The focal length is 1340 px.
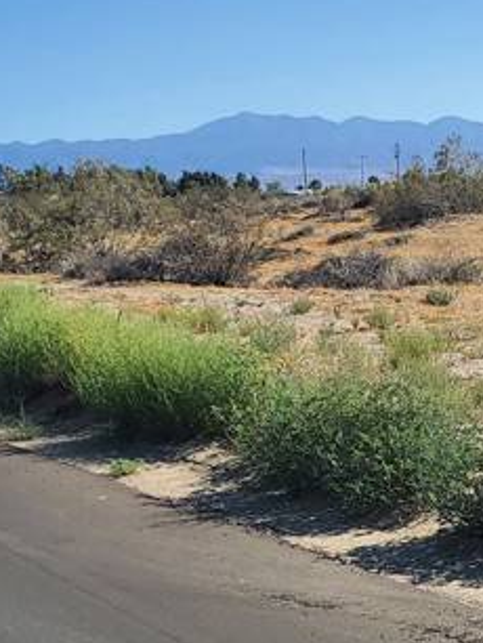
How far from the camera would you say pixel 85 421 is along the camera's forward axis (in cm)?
1500

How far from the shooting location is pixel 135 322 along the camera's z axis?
675 inches

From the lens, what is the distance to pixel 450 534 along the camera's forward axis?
352 inches

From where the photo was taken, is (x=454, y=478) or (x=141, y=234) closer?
(x=454, y=478)

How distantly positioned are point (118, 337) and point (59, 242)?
2456 cm

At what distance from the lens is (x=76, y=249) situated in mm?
38940

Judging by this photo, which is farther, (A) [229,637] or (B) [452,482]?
(B) [452,482]

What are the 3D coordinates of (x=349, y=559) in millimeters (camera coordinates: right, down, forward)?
(715, 1574, 8747)

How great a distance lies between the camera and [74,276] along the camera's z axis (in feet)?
119

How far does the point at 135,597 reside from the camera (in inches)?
311

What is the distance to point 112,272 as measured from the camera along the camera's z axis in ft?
114

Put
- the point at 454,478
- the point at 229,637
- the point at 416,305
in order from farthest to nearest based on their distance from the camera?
the point at 416,305 → the point at 454,478 → the point at 229,637

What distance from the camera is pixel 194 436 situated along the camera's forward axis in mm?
13264

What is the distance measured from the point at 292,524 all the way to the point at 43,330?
7966 millimetres

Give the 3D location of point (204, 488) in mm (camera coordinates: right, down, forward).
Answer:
(-314, 1423, 11344)

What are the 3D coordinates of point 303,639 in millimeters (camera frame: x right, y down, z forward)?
(327, 1679, 6962)

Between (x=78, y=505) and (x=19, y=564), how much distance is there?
208 centimetres

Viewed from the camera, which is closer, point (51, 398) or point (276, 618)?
point (276, 618)

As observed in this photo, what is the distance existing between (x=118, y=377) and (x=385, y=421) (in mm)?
4491

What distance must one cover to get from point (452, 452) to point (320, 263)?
1019 inches

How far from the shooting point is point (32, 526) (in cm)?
1004

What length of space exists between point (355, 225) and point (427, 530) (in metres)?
37.8

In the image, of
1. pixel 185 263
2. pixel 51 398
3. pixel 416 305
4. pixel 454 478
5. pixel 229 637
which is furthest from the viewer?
pixel 185 263
